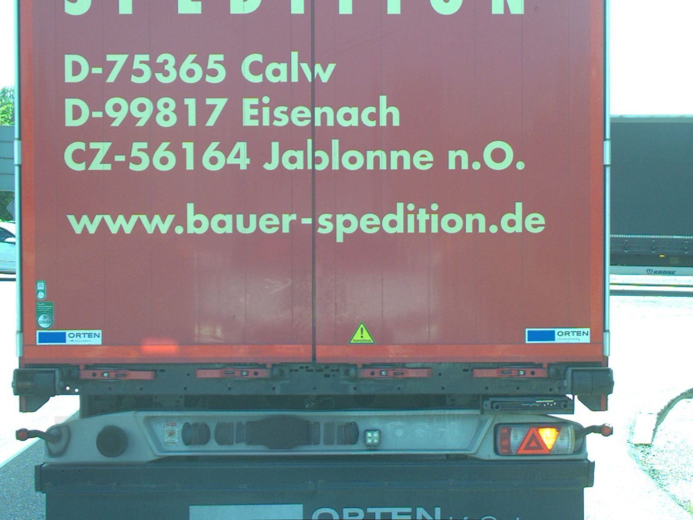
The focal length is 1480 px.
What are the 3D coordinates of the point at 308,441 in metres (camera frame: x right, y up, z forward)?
(-0.17, -0.79, 6.55)

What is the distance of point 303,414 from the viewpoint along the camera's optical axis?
851 cm

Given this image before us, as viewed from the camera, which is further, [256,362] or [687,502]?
[687,502]

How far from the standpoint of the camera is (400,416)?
8.53 m

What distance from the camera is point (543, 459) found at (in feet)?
21.3

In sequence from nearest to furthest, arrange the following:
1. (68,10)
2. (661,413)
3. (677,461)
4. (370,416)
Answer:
(68,10)
(370,416)
(677,461)
(661,413)

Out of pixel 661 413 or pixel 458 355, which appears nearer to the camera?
pixel 458 355

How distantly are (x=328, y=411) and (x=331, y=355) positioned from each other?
2.29m

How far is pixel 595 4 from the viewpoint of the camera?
19.9 ft

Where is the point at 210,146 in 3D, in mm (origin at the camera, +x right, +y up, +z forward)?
(-588, 488, 6435)

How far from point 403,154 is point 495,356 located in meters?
0.94

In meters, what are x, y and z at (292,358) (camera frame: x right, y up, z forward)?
(-0.23, -0.42, 6.32)

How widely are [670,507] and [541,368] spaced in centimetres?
235

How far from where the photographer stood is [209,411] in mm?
7019

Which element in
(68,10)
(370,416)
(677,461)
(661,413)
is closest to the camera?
(68,10)

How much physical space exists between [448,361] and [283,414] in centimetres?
238

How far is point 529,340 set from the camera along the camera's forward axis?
260 inches

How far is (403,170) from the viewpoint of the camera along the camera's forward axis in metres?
6.46

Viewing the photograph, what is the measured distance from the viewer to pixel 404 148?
6330 millimetres

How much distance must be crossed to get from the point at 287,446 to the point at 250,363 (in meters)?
0.44

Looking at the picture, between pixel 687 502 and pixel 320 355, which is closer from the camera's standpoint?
pixel 320 355

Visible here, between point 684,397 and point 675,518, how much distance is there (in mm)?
5071

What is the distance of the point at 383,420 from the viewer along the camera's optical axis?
8479mm
